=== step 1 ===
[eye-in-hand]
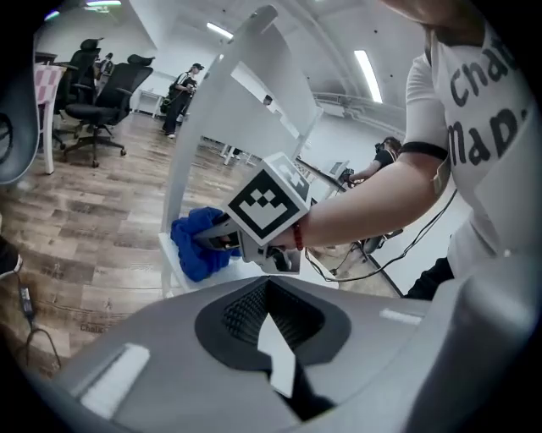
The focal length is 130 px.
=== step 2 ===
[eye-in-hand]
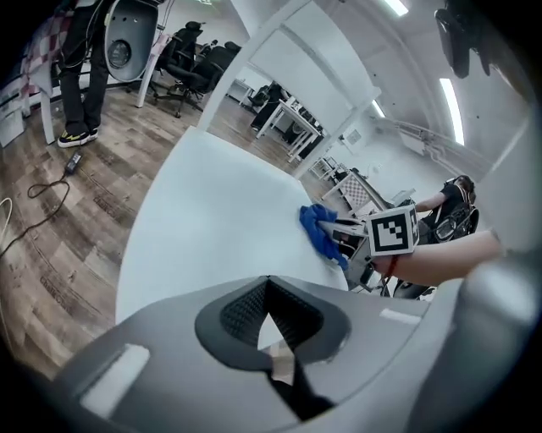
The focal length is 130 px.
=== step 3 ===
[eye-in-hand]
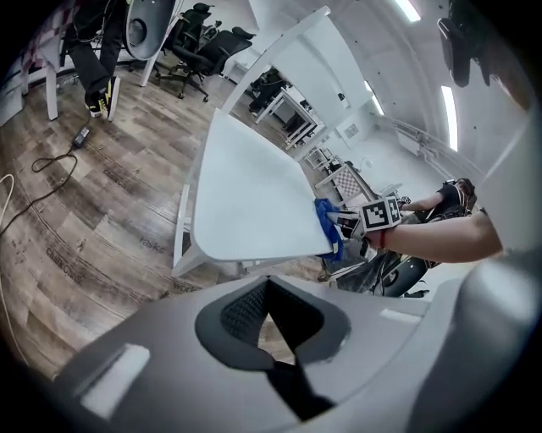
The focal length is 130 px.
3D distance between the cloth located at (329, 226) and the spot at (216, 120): 41.7 cm
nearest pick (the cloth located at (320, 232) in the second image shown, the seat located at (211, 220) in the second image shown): the seat
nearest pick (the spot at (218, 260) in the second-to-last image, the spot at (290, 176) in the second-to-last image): the spot at (218, 260) in the second-to-last image
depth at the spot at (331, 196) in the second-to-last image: 294.5 cm
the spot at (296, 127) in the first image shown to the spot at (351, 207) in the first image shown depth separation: 19.1 cm
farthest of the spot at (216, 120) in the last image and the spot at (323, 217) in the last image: the spot at (323, 217) in the last image
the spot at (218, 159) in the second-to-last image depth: 23.3 cm
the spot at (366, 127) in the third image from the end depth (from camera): 270.0 cm
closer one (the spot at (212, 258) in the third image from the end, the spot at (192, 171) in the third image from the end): the spot at (212, 258) in the third image from the end
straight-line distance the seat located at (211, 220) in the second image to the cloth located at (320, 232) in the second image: 21.8 cm
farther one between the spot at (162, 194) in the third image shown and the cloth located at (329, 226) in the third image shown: the spot at (162, 194) in the third image shown
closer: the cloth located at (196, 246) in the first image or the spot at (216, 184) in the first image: the cloth located at (196, 246) in the first image
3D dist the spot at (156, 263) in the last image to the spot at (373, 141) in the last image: 620.0 cm
